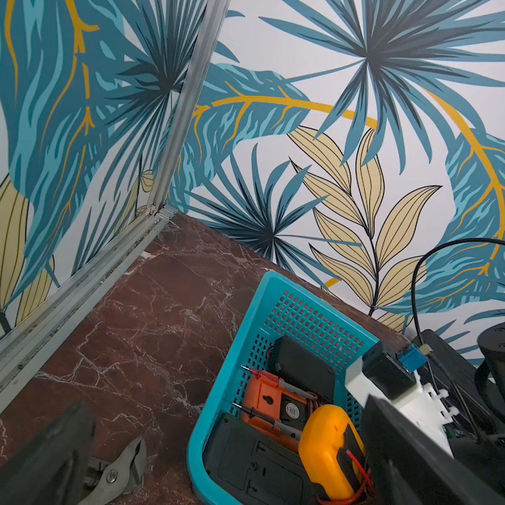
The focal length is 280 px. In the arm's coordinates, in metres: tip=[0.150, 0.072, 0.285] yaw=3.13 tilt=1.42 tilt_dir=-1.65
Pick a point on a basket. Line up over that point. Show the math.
Basket: at (243, 333)
Going straight down, the gripper lands: below the picture
Gap right in the picture ≈ 0.112 m
Gap up in the picture ≈ 0.198 m
Picture right, in the arm's axes = (cos(yaw), sin(yaw)) = (cos(3.13), sin(3.13)) = (-1.000, 0.012)
Picture up, in the arm's axes = (-sin(yaw), cos(yaw)) = (-0.012, -1.000)
Move = gap right * picture right + gap up * picture up = 0.112 * (-1.000, 0.012) + 0.198 * (-0.012, -1.000) = (-0.114, -0.197) m
New position = tip + move = (0.150, 0.072) + (-0.114, -0.197) = (0.036, -0.125) m
Distance to move = sqrt((-0.114)^2 + (-0.197)^2) = 0.228 m
Lined up already (within 0.02 m)? 0.228 >= 0.02, so no
